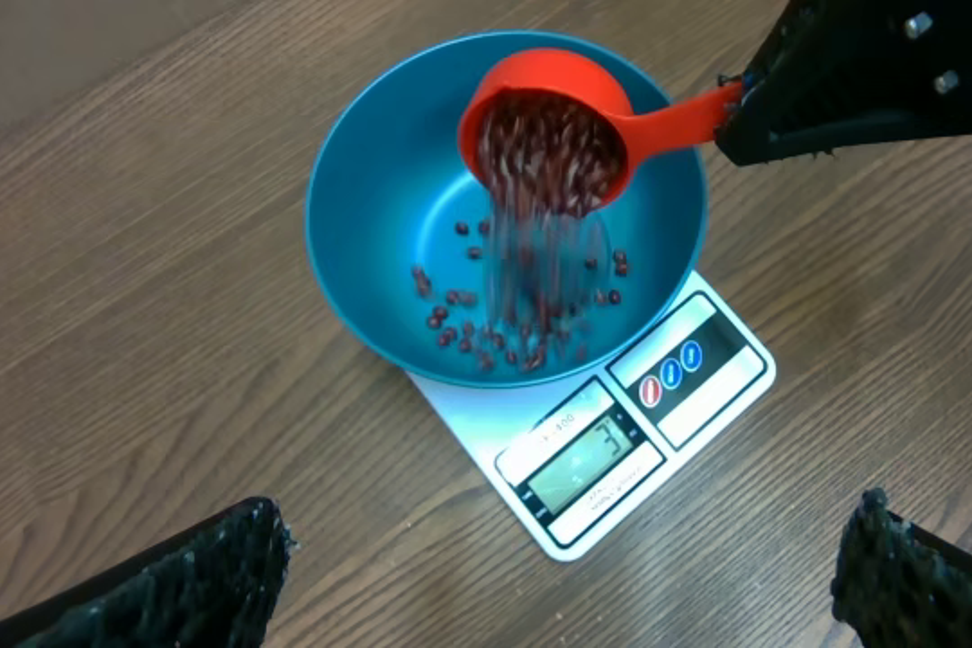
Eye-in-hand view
Seen from the camera, the orange scoop @ <551, 71> lies at a depth of 0.19 metres.
The straight-line distance between the gripper tips and the scale @ <578, 441> is 0.20 metres.
To bring the jaws onto the orange scoop @ <551, 71> vertically in the wrist view, the gripper should travel 0.06 metres up.
